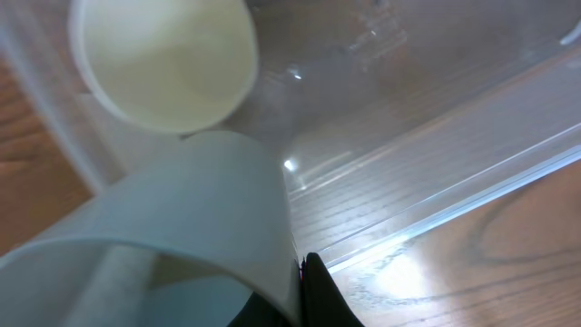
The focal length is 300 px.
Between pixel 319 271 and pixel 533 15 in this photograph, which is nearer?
pixel 319 271

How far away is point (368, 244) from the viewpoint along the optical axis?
0.236 metres

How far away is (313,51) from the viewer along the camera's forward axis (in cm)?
20.4

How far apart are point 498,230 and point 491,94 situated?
0.348ft

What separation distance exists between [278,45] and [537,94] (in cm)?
18.7

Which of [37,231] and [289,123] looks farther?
[37,231]

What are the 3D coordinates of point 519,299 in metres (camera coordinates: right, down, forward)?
(0.190, 0.113, 0.244)

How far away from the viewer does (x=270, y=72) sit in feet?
0.681

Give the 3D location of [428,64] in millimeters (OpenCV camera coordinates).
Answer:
(95, -69, 203)

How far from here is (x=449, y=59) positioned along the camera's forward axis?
0.664 feet

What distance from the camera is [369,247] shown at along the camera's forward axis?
23.6 cm

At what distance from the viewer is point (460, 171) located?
0.221 m

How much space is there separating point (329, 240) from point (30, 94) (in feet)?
0.825

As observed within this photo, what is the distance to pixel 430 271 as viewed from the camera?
240 millimetres

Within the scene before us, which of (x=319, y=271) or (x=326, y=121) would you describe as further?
(x=326, y=121)

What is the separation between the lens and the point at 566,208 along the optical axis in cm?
22.5

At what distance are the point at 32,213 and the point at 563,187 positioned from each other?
418mm
